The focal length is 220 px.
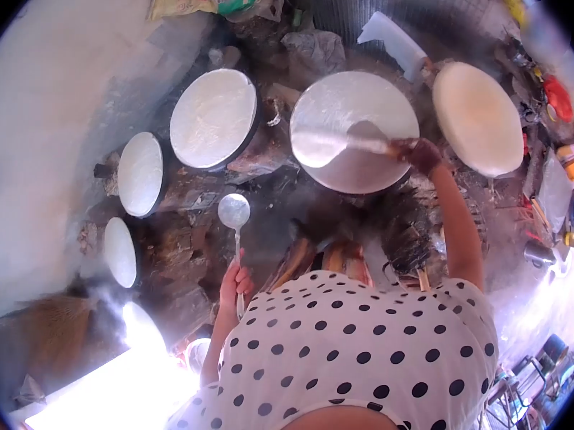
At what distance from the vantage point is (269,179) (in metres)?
1.51

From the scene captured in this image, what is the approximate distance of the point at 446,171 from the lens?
0.38 meters

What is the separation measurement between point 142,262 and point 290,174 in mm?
1053

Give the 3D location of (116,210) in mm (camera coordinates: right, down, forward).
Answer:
(-1221, -39, 1225)

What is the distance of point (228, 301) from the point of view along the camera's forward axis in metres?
0.45

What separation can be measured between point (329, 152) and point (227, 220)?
1.115ft

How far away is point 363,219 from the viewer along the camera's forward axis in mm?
1266

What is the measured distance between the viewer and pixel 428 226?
1.895ft

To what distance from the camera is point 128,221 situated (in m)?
0.94

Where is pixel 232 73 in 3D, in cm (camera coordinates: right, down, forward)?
(-18.7, -49.8, 63.5)

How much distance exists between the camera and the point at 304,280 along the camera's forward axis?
1.450 feet

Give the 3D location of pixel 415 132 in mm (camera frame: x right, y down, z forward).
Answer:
(357, -230, 502)

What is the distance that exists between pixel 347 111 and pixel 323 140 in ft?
0.36

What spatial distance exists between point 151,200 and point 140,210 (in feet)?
0.31

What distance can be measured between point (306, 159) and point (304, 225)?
85.4cm

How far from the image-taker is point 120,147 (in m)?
1.09

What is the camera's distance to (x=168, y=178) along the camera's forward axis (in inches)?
31.34
